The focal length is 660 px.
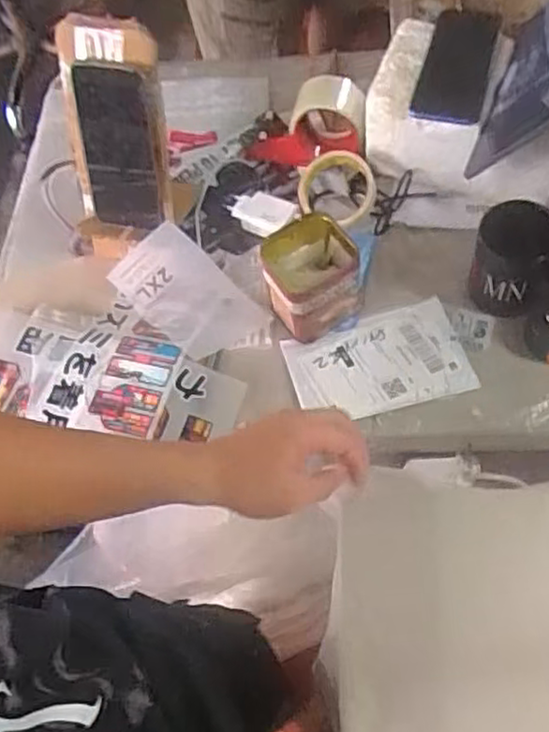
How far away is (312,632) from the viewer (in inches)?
42.21

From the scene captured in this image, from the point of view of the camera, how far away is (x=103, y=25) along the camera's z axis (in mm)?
682

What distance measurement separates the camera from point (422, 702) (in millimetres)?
428

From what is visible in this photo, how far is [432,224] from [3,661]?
28.09 inches

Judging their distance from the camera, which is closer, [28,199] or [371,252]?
[371,252]

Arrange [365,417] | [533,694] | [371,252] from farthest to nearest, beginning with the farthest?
[371,252] → [365,417] → [533,694]

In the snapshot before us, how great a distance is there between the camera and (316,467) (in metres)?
0.49

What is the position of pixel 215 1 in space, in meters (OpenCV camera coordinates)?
(-0.119, -0.800, 1.569)

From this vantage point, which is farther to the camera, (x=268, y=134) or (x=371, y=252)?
(x=268, y=134)

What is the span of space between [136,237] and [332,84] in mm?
305

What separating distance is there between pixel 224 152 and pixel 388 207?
0.25 metres

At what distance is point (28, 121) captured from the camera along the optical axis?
2.27m

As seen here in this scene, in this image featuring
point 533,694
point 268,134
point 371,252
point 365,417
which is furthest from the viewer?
point 268,134

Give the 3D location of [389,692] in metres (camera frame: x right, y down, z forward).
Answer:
(0.082, 0.231, 0.440)

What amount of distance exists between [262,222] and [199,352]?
0.679ft

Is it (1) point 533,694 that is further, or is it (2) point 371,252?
(2) point 371,252

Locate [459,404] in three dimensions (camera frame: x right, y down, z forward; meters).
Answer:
(0.197, 0.043, 0.679)

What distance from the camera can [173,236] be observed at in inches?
30.01

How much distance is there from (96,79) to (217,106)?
333 mm

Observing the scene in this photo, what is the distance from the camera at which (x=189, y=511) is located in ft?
2.79

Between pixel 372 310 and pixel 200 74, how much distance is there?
49.5cm

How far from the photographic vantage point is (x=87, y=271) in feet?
2.80

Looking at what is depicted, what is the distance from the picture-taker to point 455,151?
77.3cm
